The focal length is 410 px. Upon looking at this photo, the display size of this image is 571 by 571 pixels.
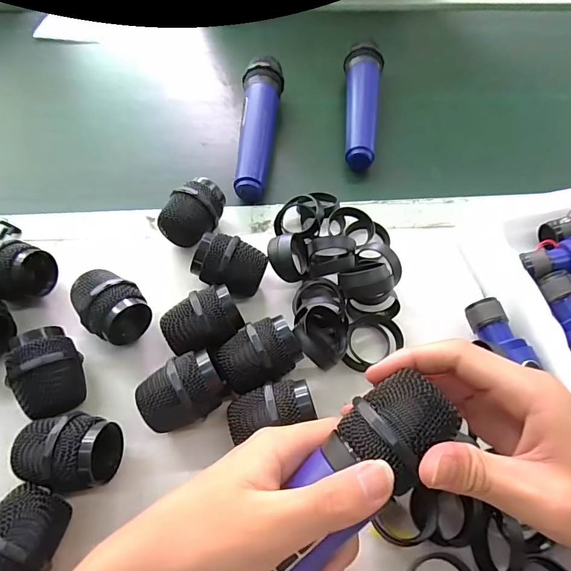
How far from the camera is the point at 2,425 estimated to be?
0.32 meters

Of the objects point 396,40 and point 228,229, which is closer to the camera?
point 228,229

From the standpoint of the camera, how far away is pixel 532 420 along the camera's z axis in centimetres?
19.1

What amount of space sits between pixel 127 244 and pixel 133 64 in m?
0.37

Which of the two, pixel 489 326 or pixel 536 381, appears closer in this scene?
pixel 536 381

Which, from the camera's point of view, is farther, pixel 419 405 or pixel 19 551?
pixel 19 551

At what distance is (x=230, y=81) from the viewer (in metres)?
0.55

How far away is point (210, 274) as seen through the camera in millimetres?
339

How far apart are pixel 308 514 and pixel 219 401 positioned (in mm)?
141

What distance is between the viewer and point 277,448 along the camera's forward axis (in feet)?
0.67

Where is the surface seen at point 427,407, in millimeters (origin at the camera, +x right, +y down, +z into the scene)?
(66, 57, 194)

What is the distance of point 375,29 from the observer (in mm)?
633

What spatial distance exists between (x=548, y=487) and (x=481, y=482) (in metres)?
0.03

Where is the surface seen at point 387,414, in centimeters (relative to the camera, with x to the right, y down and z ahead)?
(4.8, 6.1, 19.5)

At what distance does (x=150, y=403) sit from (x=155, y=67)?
20.30 inches

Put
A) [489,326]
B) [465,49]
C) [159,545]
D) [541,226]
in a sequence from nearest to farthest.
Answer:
[159,545] → [489,326] → [541,226] → [465,49]

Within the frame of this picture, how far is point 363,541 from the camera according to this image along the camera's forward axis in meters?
0.28

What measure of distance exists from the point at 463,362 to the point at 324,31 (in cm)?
58.9

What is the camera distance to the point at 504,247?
36.9 centimetres

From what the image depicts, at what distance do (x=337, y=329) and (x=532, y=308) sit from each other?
15.7 cm

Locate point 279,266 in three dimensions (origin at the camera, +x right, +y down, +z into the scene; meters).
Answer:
(-0.005, -0.016, 0.354)

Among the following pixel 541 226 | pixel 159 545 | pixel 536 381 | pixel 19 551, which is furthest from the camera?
pixel 541 226

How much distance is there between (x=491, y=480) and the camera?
18.2 cm
